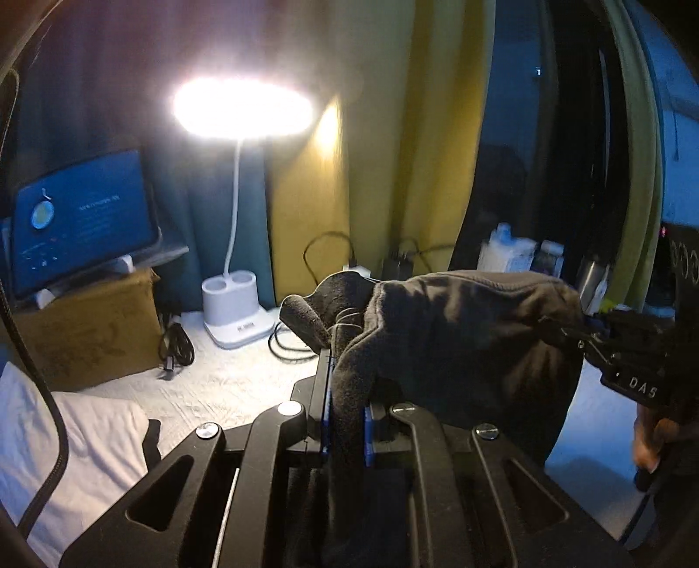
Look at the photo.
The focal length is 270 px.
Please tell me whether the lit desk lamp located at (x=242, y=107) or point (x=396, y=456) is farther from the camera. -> I'd go with the lit desk lamp located at (x=242, y=107).
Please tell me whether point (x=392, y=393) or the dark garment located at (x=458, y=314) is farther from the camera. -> I'd go with the dark garment located at (x=458, y=314).
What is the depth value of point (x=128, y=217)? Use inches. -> Roughly 10.0 in.
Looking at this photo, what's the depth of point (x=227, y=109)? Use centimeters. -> That's 22.6 cm.
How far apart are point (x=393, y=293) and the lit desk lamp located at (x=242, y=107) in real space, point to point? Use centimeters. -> It comes to 26.8 cm.
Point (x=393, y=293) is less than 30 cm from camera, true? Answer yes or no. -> Yes.
